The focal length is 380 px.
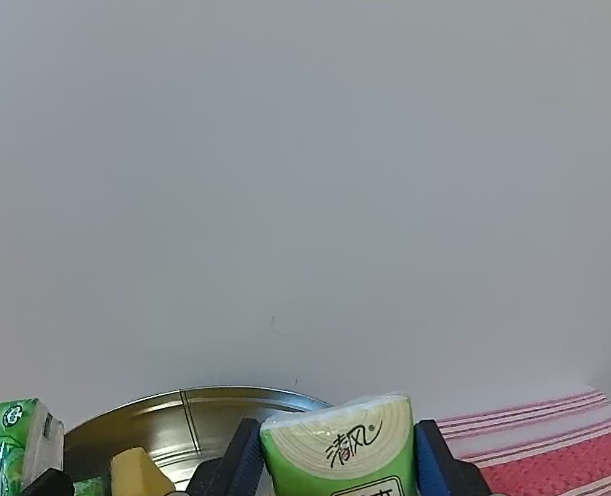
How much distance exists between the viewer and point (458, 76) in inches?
12.13

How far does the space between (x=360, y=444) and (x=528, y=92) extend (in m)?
0.37

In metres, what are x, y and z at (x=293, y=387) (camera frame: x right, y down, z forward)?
(-0.012, 0.131, 0.346)

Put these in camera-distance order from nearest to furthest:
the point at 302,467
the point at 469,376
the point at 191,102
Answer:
the point at 302,467 → the point at 191,102 → the point at 469,376

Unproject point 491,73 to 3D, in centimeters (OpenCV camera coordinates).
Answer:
(16.9, -17.8, 31.0)

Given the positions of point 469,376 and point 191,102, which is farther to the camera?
point 469,376

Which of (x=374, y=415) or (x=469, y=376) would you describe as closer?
(x=374, y=415)

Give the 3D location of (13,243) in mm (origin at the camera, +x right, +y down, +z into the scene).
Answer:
(-291, -25, 303)

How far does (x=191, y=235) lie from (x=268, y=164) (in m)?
0.09

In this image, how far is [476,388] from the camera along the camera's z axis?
362 mm

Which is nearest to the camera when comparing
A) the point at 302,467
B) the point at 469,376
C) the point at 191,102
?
the point at 302,467

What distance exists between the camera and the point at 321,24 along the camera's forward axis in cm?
29.2

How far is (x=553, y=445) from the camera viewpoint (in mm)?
295

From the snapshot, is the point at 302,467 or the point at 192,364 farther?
the point at 192,364

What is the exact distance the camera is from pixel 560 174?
32.8cm

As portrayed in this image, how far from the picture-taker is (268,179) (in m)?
0.31

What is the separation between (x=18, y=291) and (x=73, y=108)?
0.611 feet

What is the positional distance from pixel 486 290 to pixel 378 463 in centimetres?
29.2

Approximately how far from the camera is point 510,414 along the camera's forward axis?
1.185 ft

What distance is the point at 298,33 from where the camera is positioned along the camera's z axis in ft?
0.96

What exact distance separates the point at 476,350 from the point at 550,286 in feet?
0.36

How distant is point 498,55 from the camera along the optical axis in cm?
30.8

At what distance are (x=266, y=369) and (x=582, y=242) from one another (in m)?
0.36
